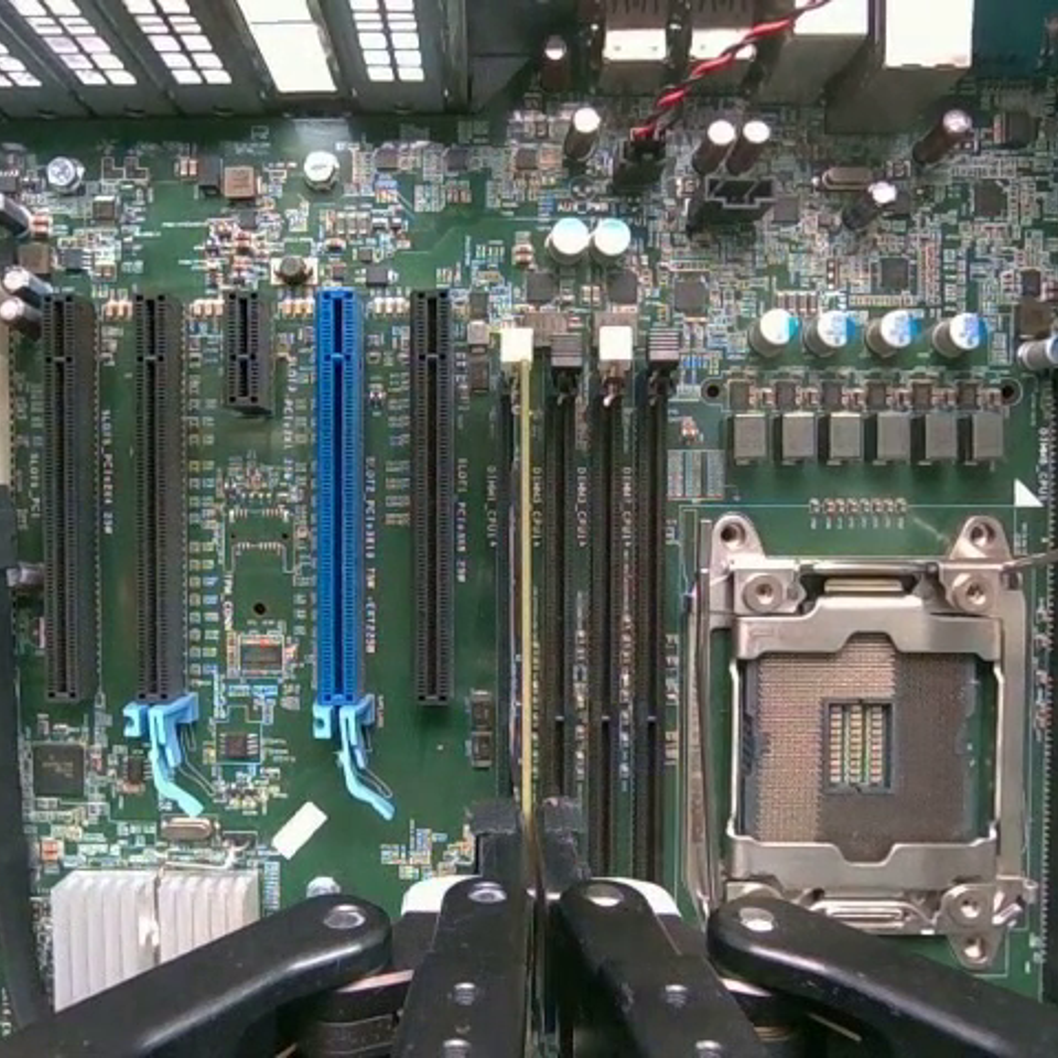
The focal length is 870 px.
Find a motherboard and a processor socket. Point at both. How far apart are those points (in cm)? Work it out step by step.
Motherboard: pixel (455, 461), depth ≈ 19.6 cm
Processor socket: pixel (856, 792), depth ≈ 19.3 cm
Gap across the image ≈ 11.7 cm
Depth gap = 19.6 − 19.3 = 0.3 cm
Straight-line distance = √(gap across the image² + depth gap²) = √(11.7² + 0.3²) = 11.7 cm
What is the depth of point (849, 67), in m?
0.18
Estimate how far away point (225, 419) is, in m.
0.20
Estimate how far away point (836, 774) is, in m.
0.19
